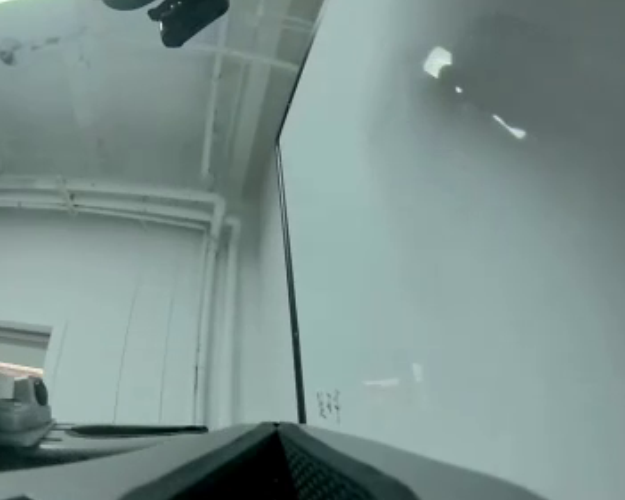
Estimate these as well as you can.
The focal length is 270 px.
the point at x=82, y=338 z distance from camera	1.4 metres
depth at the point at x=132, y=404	1.3 metres
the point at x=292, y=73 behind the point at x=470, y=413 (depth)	1.7 metres
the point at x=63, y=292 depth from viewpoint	1.5 metres
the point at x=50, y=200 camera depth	1.6 metres
